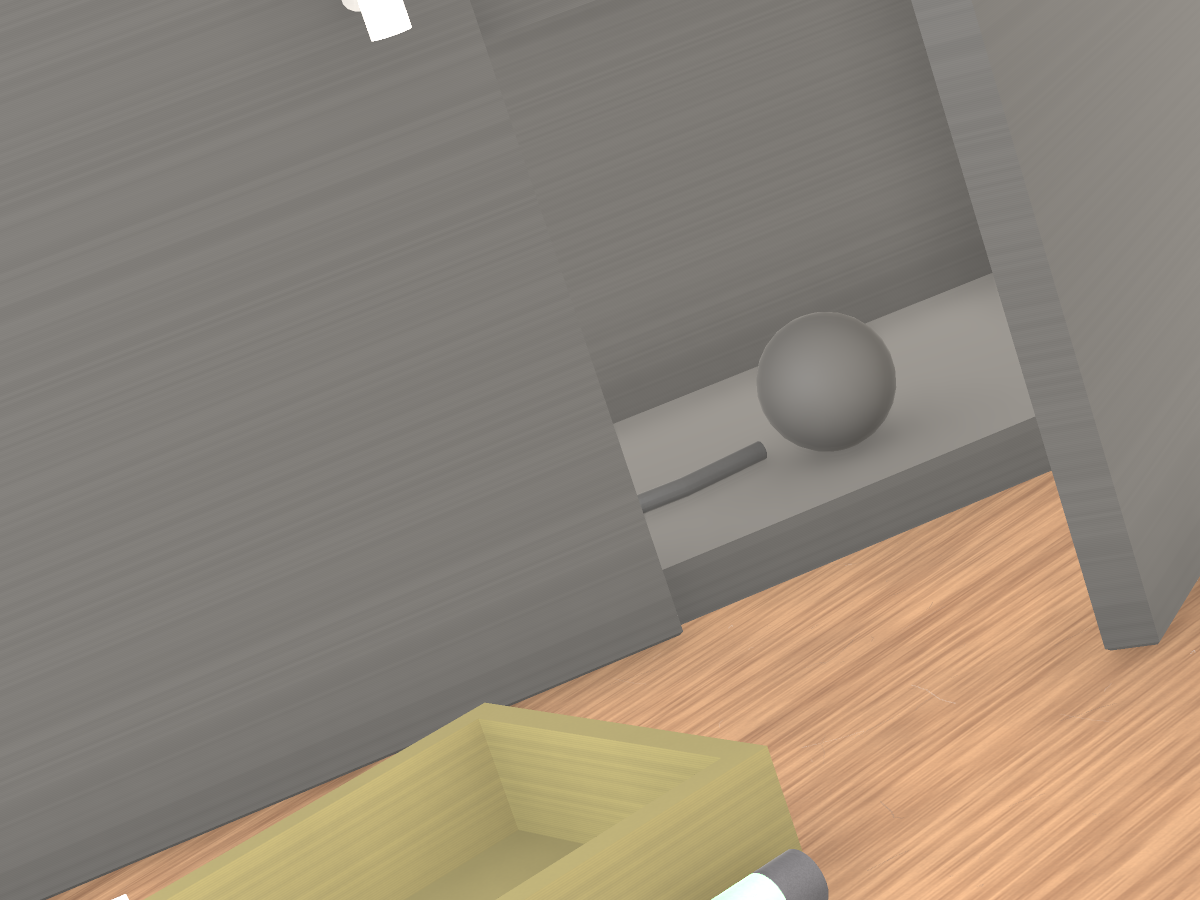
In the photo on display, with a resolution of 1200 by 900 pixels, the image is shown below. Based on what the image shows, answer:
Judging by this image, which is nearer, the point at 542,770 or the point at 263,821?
the point at 542,770

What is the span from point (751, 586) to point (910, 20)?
0.271 metres

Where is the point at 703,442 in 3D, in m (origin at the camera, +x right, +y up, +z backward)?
(0.034, 0.002, -0.942)

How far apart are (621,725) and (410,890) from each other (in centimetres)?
7.1

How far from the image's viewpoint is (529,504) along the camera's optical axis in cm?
79.3

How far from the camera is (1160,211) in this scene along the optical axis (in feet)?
2.430

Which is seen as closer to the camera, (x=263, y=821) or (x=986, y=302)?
(x=263, y=821)

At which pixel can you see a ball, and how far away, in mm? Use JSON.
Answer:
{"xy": [826, 381], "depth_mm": 856}

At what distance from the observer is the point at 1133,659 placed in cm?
69.2

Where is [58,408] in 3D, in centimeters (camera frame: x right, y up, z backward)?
(-14.2, 1.1, -75.2)

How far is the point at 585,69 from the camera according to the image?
982mm

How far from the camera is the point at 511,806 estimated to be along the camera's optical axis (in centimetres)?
70.5

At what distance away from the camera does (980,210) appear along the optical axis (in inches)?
26.27

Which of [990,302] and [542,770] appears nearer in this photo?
[542,770]

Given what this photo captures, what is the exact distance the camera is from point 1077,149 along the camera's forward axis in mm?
694

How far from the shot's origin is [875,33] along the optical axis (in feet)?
3.310

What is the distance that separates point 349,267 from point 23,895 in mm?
191

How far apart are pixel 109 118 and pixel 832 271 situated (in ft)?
1.136
